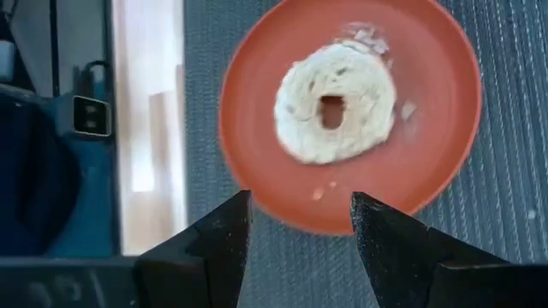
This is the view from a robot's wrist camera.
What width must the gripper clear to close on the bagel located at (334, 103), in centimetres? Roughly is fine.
About 10 cm
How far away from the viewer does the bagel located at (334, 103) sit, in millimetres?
About 223 mm
